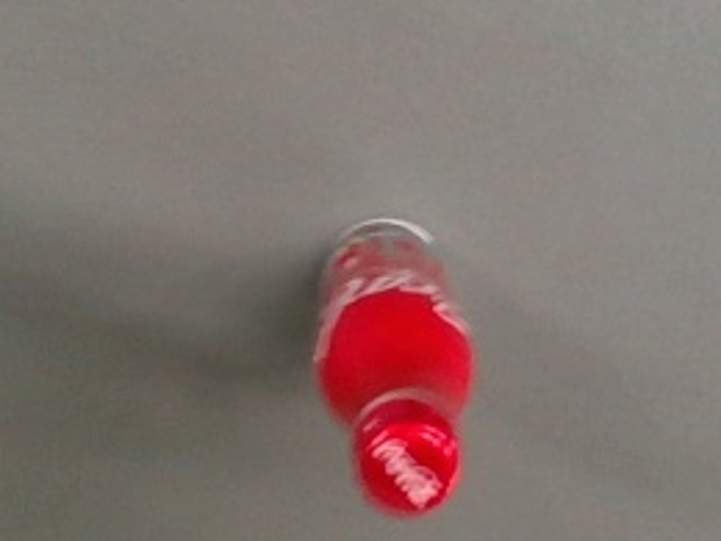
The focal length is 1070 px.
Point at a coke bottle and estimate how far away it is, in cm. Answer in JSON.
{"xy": [395, 342], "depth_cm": 31.1}
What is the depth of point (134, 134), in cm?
42.9
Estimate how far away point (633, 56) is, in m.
0.428
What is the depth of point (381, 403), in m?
0.278
